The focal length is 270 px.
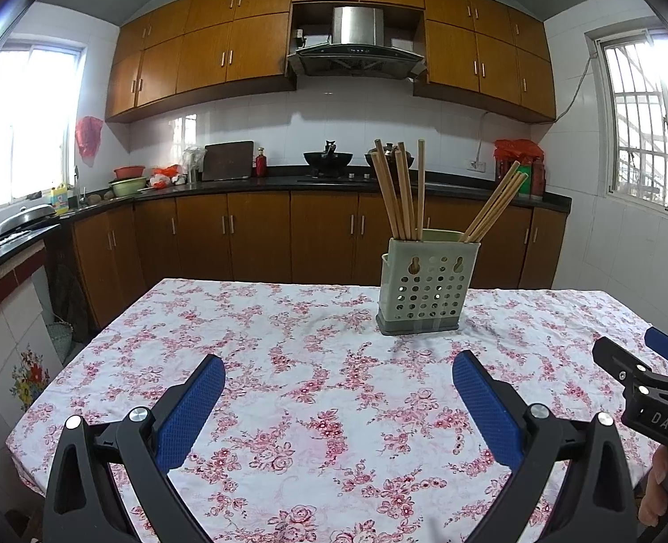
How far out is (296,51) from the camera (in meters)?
1.271

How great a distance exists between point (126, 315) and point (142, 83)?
83.30 inches

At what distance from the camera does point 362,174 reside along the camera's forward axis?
170.9 centimetres

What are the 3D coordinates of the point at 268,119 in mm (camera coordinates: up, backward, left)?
(1164, -1831, 507)

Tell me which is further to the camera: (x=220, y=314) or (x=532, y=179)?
(x=532, y=179)

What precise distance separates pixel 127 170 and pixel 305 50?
5.398ft

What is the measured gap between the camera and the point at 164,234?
5.139 feet

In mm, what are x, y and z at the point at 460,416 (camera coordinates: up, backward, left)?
(-153, -239, -133)

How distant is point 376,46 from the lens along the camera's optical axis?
1.220 meters

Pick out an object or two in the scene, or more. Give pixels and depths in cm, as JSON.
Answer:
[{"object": "tabletop", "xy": [340, 432], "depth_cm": 23.0}, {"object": "table", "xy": [296, 432], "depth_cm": 22.8}, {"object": "holder", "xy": [422, 290], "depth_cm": 36.7}]

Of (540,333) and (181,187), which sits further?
(181,187)

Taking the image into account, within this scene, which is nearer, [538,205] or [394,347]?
[394,347]

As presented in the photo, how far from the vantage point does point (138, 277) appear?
5.216 feet

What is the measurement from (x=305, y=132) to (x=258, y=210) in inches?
31.64

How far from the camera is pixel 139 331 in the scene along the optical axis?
350mm

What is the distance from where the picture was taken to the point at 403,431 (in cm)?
22.9

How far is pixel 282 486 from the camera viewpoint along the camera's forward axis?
0.560 feet

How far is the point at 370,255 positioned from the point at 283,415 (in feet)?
4.581
